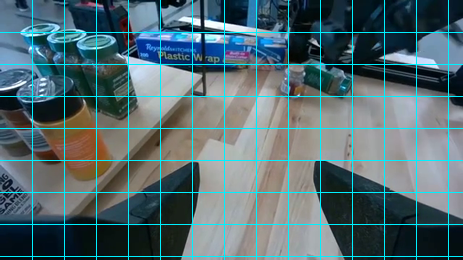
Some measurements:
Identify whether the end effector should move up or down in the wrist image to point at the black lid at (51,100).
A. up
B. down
A. up
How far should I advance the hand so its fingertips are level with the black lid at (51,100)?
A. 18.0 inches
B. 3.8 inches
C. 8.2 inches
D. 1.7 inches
B. 3.8 inches
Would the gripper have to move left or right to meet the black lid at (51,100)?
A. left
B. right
A. left
